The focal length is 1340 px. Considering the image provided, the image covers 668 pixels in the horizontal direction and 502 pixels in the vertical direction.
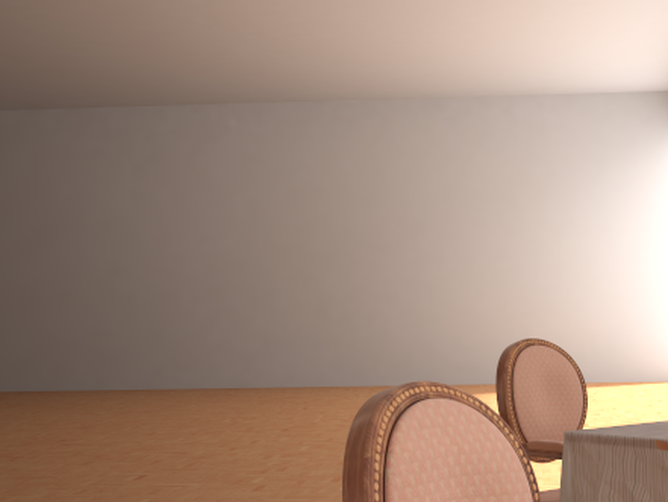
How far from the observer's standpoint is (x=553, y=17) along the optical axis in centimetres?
1366

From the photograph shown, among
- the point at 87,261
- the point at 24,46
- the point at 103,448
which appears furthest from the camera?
the point at 87,261

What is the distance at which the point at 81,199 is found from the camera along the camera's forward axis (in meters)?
19.5

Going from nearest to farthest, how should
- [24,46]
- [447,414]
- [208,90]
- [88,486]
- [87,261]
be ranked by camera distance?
[447,414], [88,486], [24,46], [208,90], [87,261]

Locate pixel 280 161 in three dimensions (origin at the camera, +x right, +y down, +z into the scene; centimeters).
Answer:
(-73, -125, 1907)

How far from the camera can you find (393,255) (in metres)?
18.8

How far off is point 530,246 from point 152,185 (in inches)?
213

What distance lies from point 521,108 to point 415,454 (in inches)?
675

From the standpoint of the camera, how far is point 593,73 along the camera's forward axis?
55.5 feet

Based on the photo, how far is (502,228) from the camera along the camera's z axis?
18539mm

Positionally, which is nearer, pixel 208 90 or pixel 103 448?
pixel 103 448

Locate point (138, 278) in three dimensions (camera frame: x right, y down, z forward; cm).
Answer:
(-274, 39, 1930)

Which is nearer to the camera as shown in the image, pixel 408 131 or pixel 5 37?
pixel 5 37

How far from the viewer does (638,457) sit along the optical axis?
3563mm

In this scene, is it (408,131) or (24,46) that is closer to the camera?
(24,46)

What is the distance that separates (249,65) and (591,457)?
513 inches

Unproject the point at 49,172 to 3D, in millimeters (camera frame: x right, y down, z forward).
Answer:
(-4020, -1109, 19577)

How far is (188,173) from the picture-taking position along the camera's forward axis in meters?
19.3

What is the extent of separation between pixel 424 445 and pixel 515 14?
39.9 feet

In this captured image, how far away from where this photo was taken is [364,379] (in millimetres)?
18753

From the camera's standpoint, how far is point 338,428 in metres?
12.0

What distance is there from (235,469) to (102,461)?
1225mm

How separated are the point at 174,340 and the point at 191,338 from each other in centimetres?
24
